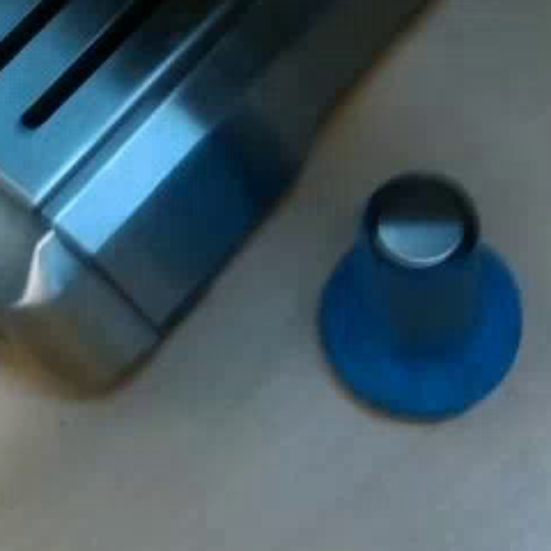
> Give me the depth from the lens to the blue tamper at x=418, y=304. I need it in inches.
11.8 inches from the camera.
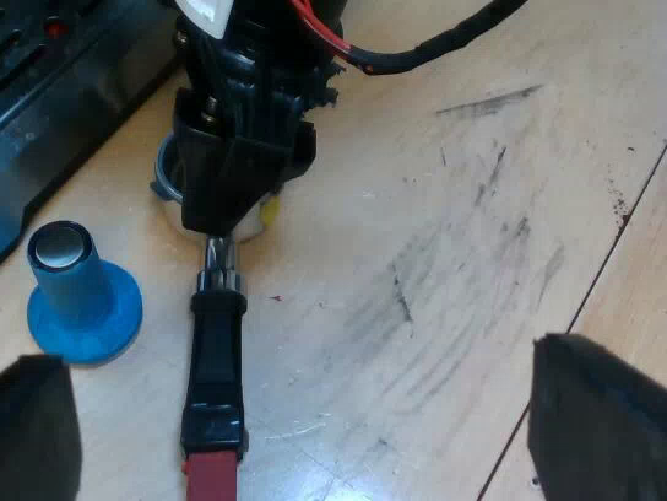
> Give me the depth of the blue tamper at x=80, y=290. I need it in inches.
11.7 inches from the camera.
